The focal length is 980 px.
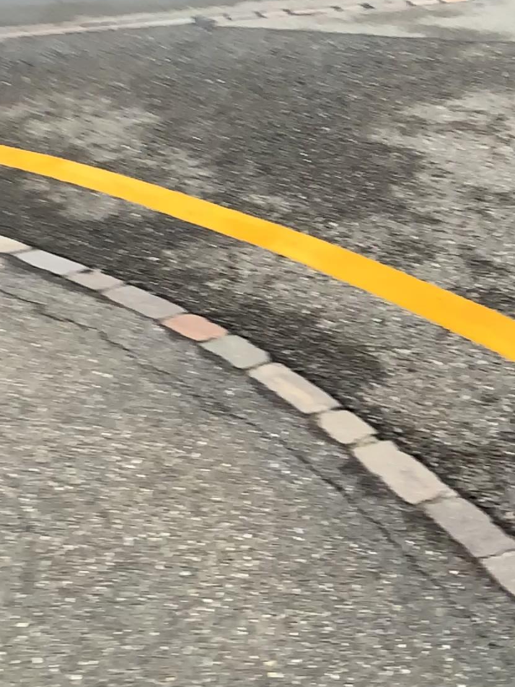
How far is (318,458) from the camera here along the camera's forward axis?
2070 millimetres

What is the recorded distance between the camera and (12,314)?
8.69 feet

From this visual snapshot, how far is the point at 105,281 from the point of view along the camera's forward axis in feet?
9.23

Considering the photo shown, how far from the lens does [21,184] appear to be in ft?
11.7

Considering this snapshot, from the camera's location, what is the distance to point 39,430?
7.17ft

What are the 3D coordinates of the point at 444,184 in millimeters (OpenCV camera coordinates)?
(654, -555, 3390)

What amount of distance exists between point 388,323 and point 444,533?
83 cm

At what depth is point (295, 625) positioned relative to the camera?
169 cm

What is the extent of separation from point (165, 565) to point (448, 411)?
761 millimetres

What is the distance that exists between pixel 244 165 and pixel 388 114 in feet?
2.62

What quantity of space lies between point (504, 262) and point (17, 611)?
5.69 ft

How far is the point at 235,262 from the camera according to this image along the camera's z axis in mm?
2922

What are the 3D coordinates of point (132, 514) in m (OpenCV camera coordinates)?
(-0.24, 0.33, 1.95)

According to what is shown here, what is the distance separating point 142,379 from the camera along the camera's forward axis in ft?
7.72

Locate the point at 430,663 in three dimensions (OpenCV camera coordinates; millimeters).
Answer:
(273, 500, 1610)

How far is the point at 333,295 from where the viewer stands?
2729mm
